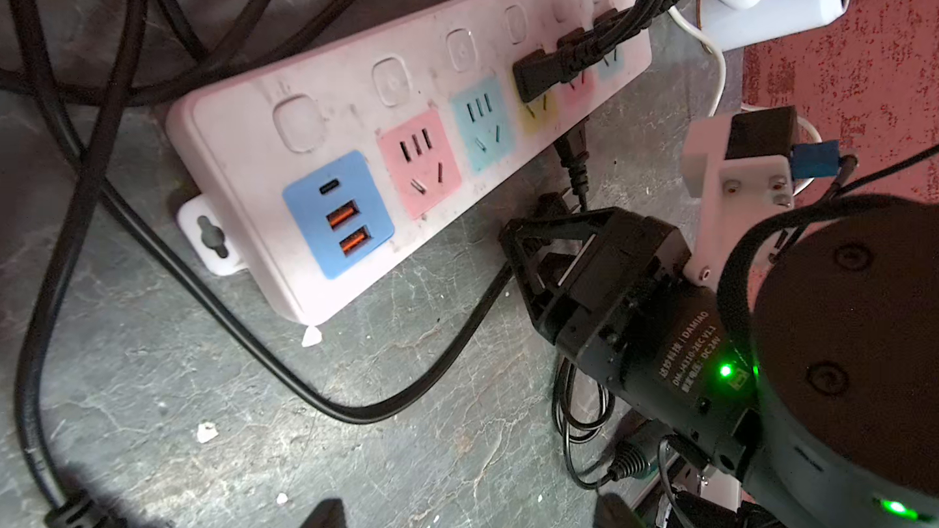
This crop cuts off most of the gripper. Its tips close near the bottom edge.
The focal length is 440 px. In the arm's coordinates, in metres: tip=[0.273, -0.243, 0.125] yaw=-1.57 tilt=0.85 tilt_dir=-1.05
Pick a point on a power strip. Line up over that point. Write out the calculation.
Power strip: pixel (346, 146)
Going straight down, the gripper lands at: (270, 388)
Offset right in the image ≈ 0.018 m
Offset up in the image ≈ 0.087 m
Image right, in the arm's axes = (cos(yaw), sin(yaw)) = (cos(-1.57), sin(-1.57)) = (0.001, -1.000)
Image up, in the arm's axes = (-sin(yaw), cos(yaw)) = (1.000, 0.001)
Move = offset right × image right + offset up × image up = 0.018 × (0.001, -1.000) + 0.087 × (1.000, 0.001) = (0.087, -0.018) m
New position = tip + move = (0.273, -0.243) + (0.087, -0.018) = (0.360, -0.261) m
Distance to move = √(0.087² + (-0.018)²) = 0.089 m
Already lined up (within 0.02 m)? 0.089 ≥ 0.02, so no
